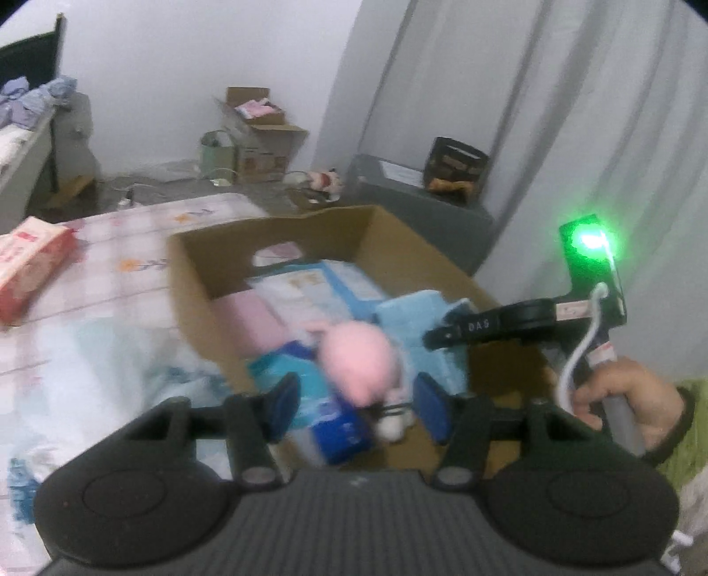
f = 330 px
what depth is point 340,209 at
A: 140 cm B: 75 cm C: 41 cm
C: 41 cm
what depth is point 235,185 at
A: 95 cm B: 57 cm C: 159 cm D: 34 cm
C: 159 cm
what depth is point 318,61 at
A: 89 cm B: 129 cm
B: 129 cm
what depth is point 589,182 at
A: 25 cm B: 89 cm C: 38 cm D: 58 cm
B: 89 cm
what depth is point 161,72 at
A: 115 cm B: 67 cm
A: 115 cm
